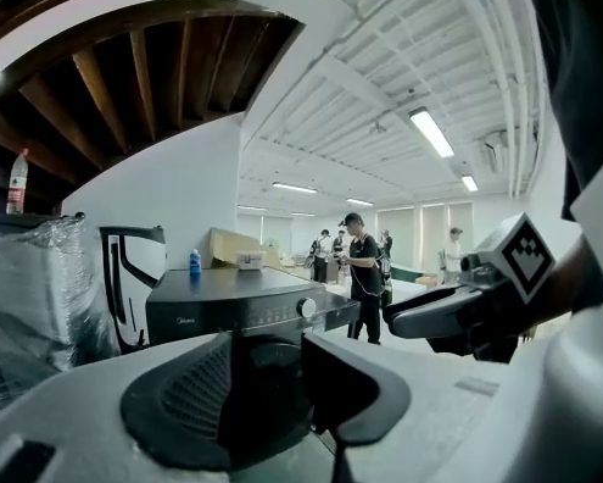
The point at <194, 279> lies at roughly 64 cm from the camera.
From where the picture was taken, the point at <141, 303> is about 91 cm away.
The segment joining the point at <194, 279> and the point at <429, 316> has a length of 73 cm.
